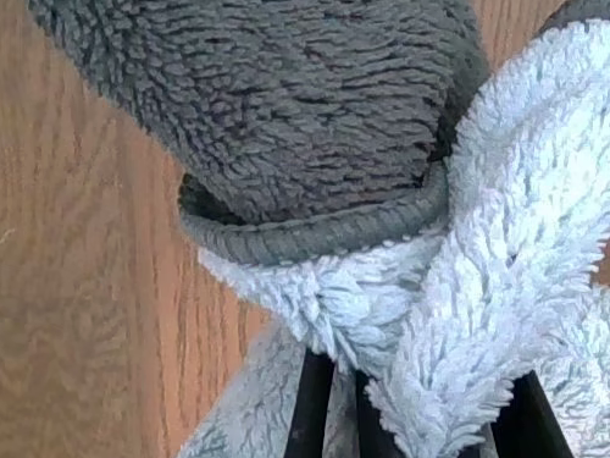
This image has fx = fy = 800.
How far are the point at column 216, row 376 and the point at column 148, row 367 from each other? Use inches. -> My estimate is 1.7in.
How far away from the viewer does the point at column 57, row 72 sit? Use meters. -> Somewhere near 0.454m.
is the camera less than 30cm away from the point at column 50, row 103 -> No
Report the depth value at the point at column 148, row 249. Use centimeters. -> Estimated at 48.4cm.
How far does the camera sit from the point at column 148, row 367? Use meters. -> About 0.507m.
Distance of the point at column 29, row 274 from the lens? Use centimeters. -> 48.9cm from the camera.
